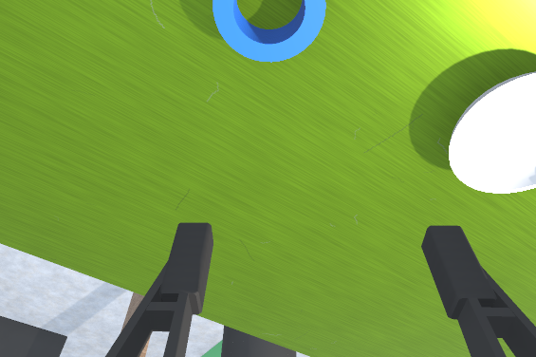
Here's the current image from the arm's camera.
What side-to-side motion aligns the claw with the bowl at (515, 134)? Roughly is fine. right 13 centimeters
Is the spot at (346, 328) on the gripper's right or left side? right
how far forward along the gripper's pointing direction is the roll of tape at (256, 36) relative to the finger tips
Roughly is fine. approximately 12 centimeters
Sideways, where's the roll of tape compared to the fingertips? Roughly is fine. left 2 centimeters
